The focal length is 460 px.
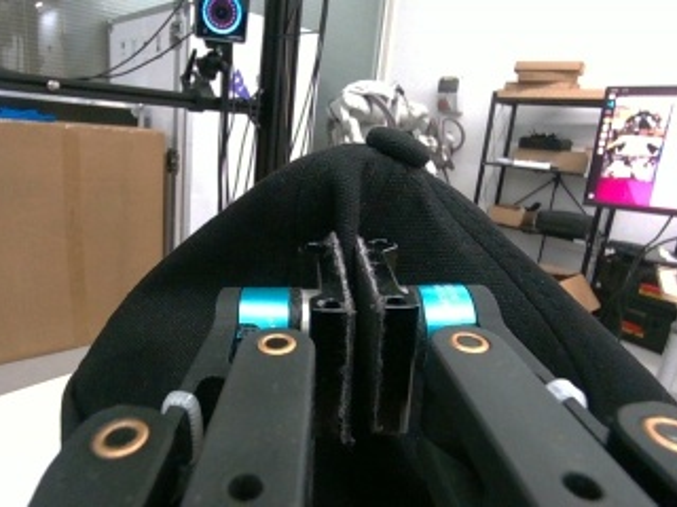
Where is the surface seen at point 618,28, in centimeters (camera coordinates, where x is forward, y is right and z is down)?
(276.6, 159.2, -128.9)

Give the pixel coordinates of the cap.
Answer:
(441, 243)

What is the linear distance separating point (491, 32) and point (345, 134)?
4.257 ft

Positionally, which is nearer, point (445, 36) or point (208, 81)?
point (208, 81)

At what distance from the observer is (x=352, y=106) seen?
292.1 cm

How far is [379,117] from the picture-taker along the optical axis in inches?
119.80

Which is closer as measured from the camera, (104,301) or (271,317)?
(271,317)

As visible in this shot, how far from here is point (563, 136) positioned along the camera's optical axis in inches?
121.90

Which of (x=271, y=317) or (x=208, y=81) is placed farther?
(x=208, y=81)

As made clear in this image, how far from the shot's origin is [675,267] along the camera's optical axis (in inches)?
55.67

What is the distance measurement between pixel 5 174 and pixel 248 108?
0.974 metres

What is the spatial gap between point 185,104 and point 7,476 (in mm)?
1023

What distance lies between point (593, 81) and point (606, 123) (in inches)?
64.13

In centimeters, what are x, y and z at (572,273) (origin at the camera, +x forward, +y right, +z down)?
(282.1, 136.0, 11.8)

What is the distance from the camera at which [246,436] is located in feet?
0.171

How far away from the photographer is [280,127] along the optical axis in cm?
136.7

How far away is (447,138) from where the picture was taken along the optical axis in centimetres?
347.6

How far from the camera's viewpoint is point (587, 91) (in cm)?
274.4
